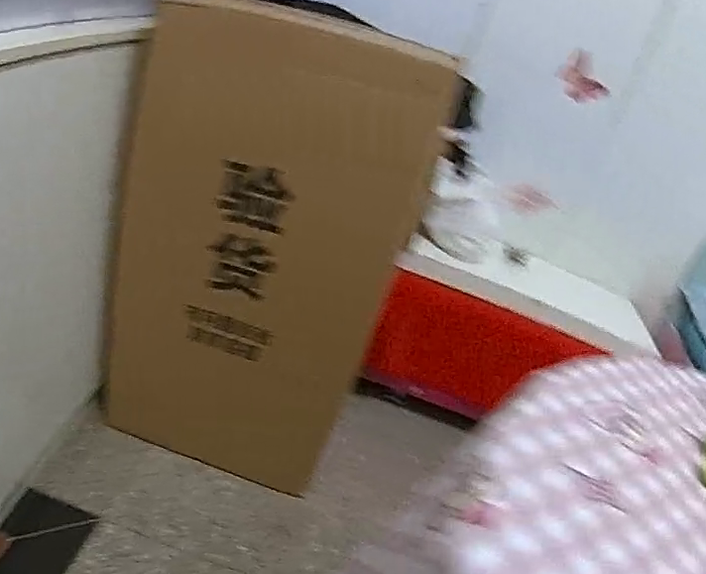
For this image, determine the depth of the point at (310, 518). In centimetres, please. 109.8 cm
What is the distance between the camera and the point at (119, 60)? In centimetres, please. 81.5 cm
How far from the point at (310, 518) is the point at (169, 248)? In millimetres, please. 569 mm
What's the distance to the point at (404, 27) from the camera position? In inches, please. 55.8 in
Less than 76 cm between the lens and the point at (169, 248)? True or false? False
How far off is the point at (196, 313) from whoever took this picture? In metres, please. 1.004 m
